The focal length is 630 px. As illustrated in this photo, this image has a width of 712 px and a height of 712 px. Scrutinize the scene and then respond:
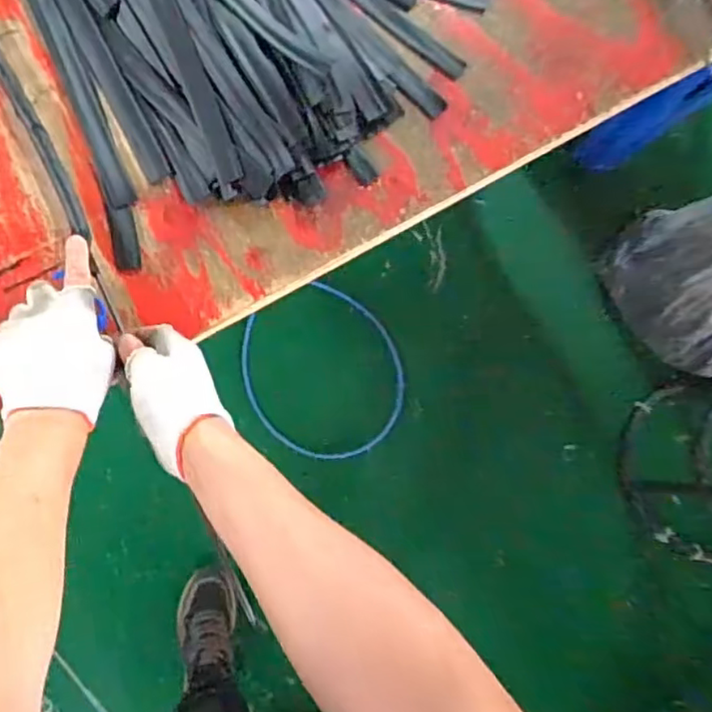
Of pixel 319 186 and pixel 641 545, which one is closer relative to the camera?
pixel 319 186

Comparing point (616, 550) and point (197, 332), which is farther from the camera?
point (616, 550)

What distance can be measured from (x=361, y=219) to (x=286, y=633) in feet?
1.246

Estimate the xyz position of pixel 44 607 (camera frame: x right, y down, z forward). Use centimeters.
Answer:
(-19.6, 15.6, 37.0)

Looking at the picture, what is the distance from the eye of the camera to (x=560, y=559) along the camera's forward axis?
150.5 centimetres

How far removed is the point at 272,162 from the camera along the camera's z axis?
1.906ft

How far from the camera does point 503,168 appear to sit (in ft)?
2.171

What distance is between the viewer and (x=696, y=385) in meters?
1.366

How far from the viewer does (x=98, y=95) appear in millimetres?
584

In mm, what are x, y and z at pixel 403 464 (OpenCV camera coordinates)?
(89, 255, 1597)

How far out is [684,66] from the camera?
2.413 ft

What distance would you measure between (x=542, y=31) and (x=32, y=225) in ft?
1.873

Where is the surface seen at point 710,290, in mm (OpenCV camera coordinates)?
(638, -133, 1340)

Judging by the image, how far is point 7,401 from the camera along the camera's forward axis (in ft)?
1.580

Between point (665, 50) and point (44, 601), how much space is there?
2.590ft

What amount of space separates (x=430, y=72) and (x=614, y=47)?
0.651 feet

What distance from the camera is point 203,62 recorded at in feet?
1.907

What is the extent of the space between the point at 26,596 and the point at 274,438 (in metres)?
0.974

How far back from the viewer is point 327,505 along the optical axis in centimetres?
168.3

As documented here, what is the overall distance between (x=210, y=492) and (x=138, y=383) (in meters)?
0.109

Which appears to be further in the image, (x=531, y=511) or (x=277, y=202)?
(x=531, y=511)
